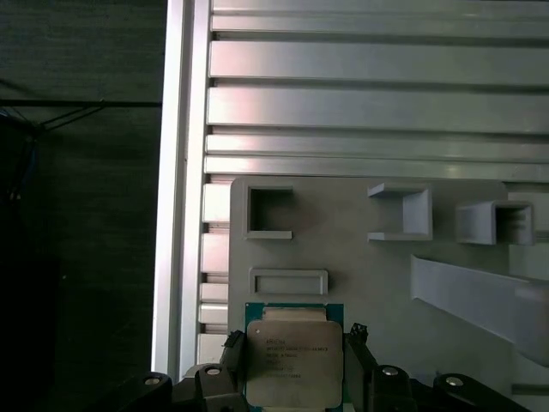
Q: depth of the cpu seen at (290, 357)
Round it. Use a full sentence.
A: The estimated depth of the cpu seen at (290, 357) from the camera is 15 cm.
Q: Can you tell how far pixel (214, 81) is from the camera? Round it. Use a full sentence.
A: Measured from the camera, pixel (214, 81) is 28 cm away.
Q: How far is pixel (49, 13) beyond pixel (462, 57) as seen from the camera? Round it. Use a full sentence.
A: Seen from the camera, pixel (49, 13) lies further off than pixel (462, 57) by about 89 cm.
Q: Which is at a greater distance from the camera, pixel (111, 361) or pixel (421, 188)? Use a full sentence.
A: Comparing how far pixel (111, 361) and pixel (421, 188) are from the camera, the farther is pixel (111, 361).
Q: Is pixel (443, 164) more than 59 cm from where the picture was taken? Answer yes or no.
A: no
